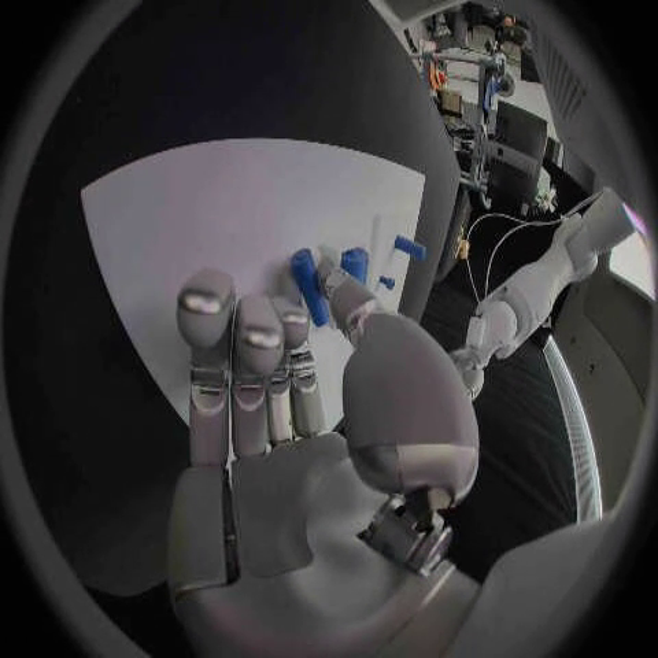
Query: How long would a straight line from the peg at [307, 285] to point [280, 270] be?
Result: 0.9 in
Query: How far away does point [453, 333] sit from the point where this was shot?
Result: 60.7 in
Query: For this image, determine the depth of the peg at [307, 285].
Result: 5.5 in
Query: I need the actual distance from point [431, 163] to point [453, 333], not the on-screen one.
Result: 66.8 in
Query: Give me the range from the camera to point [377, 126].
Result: 5.5 in
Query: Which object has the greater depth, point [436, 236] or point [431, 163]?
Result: Point [436, 236]
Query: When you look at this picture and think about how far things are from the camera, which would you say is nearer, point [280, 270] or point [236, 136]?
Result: Point [236, 136]
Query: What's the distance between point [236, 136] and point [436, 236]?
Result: 21.6 in
